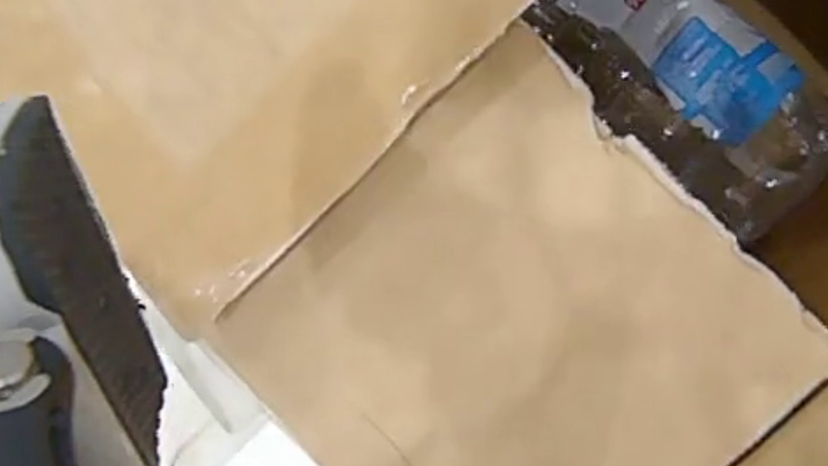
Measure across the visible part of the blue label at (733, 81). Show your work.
True size ≈ 4.5 cm
Edge pixels: (679, 30), (769, 116)
Apparent size = √((769 - 679)² + (116 - 30)²) = 124 px
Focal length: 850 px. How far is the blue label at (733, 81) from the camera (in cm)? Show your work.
Distance from the camera = focal length · true size / apparent size = 850 · 4.5 / 124 = 30.8 cm
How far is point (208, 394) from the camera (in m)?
0.396
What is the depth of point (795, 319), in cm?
20.3
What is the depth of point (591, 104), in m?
0.212
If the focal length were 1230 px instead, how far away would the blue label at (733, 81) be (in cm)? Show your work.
Distance from the camera = focal length · true size / apparent size = 1230 · 4.5 / 124 = 44.6 cm
